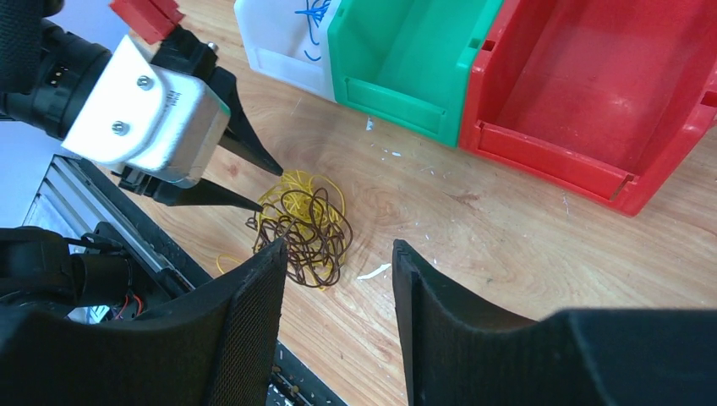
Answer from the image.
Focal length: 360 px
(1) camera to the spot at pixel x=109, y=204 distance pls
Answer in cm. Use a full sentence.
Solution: The camera's distance to the spot at pixel x=109, y=204 comes out to 53.5cm.
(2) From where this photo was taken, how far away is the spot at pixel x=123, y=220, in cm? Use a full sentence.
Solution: The camera's distance to the spot at pixel x=123, y=220 comes out to 51.2cm.
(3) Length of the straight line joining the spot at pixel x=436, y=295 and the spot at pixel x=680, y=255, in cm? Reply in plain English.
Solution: Straight-line distance, the spot at pixel x=436, y=295 to the spot at pixel x=680, y=255: 23.5cm.
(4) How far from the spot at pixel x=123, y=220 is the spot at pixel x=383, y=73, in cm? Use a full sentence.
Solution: Between the spot at pixel x=383, y=73 and the spot at pixel x=123, y=220, the distance is 42.0cm.
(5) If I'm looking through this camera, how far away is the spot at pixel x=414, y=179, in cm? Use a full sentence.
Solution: From the lens, the spot at pixel x=414, y=179 is about 31.7cm away.
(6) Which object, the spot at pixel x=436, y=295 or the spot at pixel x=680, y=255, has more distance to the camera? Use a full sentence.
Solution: In this photo, of the spot at pixel x=436, y=295 and the spot at pixel x=680, y=255, the more distant one is the spot at pixel x=680, y=255.
